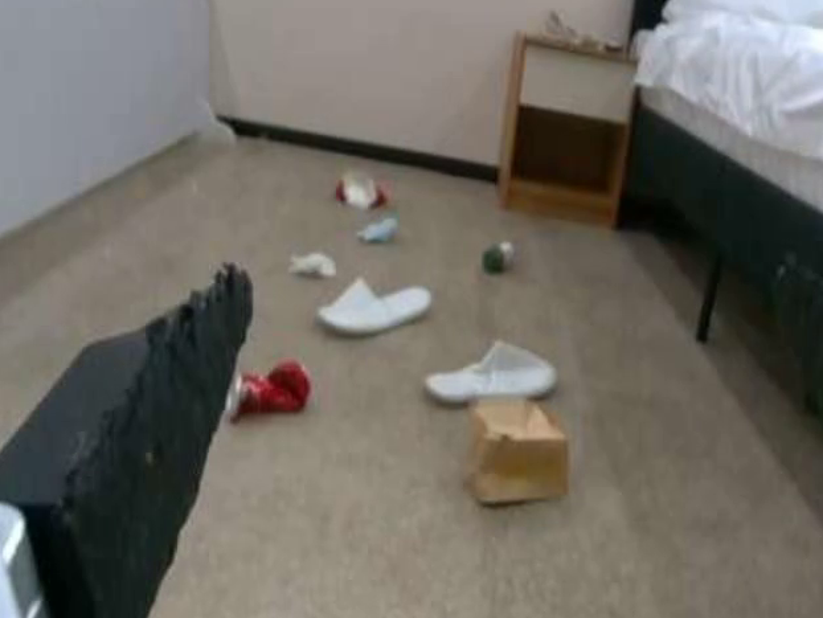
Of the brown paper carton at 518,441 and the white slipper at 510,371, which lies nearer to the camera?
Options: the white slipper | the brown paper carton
the brown paper carton
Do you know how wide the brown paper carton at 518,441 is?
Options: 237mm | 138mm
138mm
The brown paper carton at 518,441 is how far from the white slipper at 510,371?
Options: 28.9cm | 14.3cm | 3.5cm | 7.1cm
28.9cm
